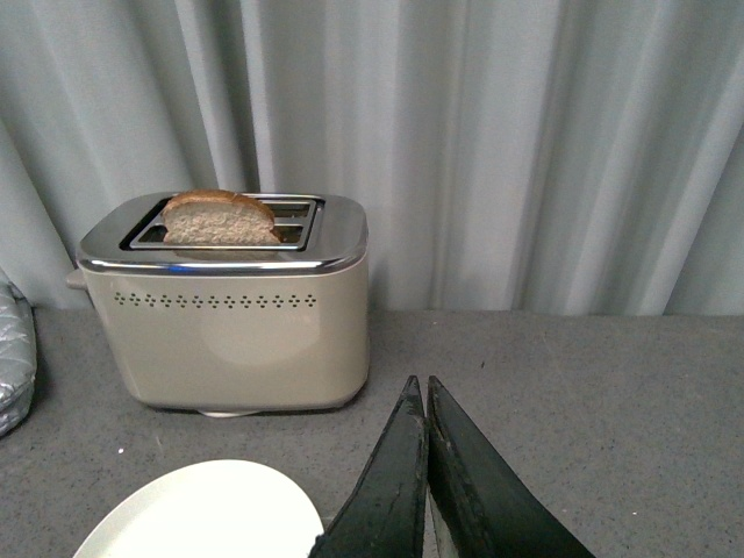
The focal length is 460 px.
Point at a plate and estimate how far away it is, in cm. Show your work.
Pixel: (226, 508)
Edges: (114, 509), (314, 509)
Apparent size = 314 - 114 = 200 px
Actual size ~ 15.5 cm
Depth = focal length * actual size / apparent size = 460 * 15.5 / 200 = 35.6 cm
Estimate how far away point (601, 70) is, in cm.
49.0
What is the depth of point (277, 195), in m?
0.486
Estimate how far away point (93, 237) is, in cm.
40.2
